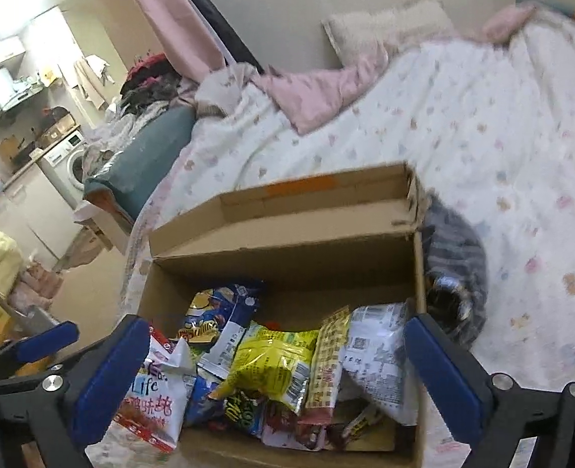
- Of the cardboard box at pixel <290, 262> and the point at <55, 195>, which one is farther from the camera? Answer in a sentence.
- Seen from the camera, of the point at <55, 195> and the cardboard box at pixel <290, 262> the further one is the point at <55, 195>.
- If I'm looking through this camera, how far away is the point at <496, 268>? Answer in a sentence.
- From the lens, the point at <496, 268> is about 29.9 cm away.
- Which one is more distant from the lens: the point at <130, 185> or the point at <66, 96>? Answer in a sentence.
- From the camera's viewpoint, the farther of the point at <130, 185> and the point at <66, 96> is the point at <66, 96>.
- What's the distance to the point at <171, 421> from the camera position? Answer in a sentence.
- Looking through the camera, the point at <171, 421> is about 20.3 cm away.
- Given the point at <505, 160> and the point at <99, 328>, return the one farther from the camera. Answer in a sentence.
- As for the point at <505, 160> and the point at <99, 328>, the farther away is the point at <99, 328>.
